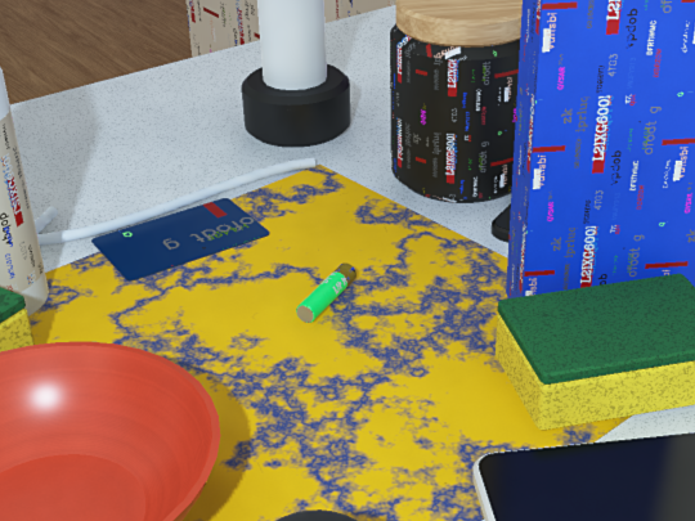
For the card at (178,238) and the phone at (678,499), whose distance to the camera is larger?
The card

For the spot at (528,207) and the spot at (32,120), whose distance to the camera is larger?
The spot at (32,120)

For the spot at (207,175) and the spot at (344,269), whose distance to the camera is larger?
The spot at (207,175)

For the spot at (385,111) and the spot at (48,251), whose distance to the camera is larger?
The spot at (385,111)

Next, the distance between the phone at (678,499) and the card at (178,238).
0.313 meters

